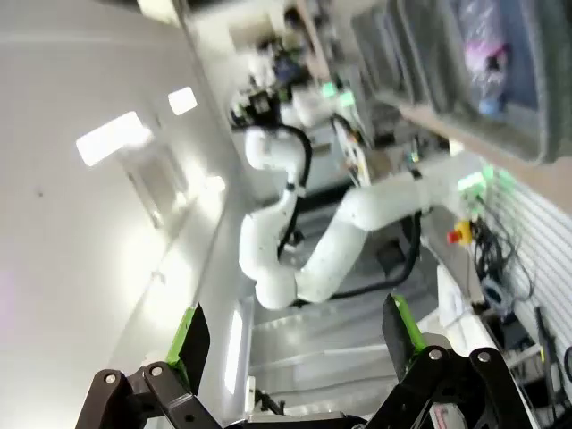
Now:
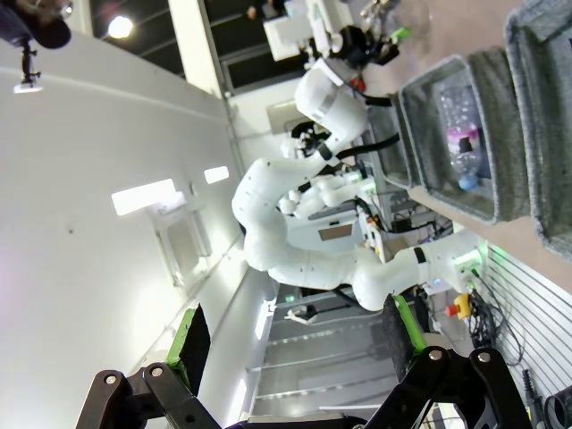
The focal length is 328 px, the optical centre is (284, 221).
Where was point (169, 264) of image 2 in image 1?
[146, 205]
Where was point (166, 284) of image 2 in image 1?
[147, 228]
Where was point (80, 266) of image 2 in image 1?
[55, 229]
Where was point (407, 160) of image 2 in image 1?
[408, 77]
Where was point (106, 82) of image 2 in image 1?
[57, 31]
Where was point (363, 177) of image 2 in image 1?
[339, 90]
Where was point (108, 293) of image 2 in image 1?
[88, 250]
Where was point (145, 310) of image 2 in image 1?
[128, 259]
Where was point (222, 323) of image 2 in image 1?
[209, 259]
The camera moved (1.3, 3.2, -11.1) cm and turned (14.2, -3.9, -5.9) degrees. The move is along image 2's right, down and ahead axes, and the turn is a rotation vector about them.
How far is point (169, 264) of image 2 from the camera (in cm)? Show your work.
Match in image 1: (146, 205)
Lens distortion: too large to triangulate
Depth ≈ 274.4 cm
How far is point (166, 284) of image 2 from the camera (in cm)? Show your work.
Match in image 1: (147, 228)
Lens distortion: too large to triangulate
Depth ≈ 263.8 cm
